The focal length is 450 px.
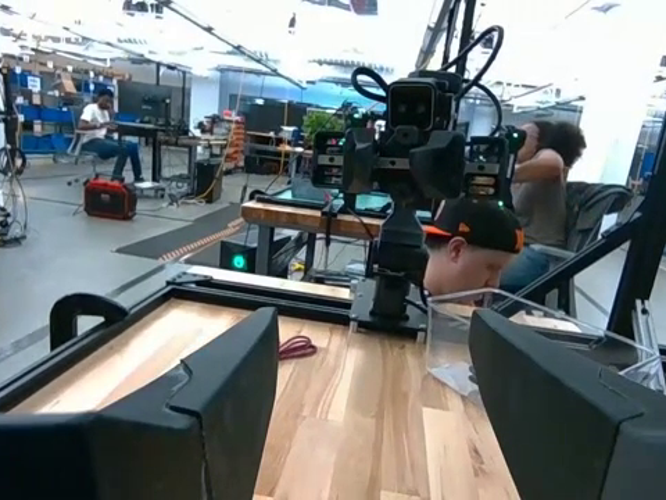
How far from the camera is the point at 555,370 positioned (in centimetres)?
7.3

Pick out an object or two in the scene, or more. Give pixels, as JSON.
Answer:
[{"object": "pinkish-red cable", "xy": [297, 349]}]

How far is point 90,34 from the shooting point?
17.274 ft

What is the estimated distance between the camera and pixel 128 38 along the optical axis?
5.33 meters

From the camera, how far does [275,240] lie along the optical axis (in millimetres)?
2108

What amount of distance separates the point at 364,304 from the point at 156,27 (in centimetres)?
563.8

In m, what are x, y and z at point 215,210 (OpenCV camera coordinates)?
(-1.375, -0.465, 5.333)

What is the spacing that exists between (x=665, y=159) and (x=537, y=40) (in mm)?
4628

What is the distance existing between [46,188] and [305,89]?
3297mm

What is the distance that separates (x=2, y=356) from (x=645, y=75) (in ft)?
17.72

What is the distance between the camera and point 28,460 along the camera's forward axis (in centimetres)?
3.6

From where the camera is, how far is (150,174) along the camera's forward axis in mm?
5709

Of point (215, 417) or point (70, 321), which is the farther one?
point (70, 321)

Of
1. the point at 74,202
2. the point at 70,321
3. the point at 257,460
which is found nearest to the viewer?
the point at 257,460

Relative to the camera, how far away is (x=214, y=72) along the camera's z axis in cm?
538.9

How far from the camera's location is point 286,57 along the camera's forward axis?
5.20 meters

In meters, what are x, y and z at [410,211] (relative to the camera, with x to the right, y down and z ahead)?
(0.119, -0.059, 0.690)
